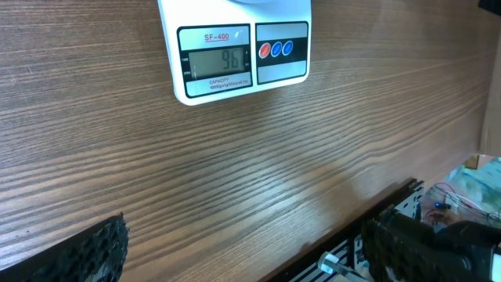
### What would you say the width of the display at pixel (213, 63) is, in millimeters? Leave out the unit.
20

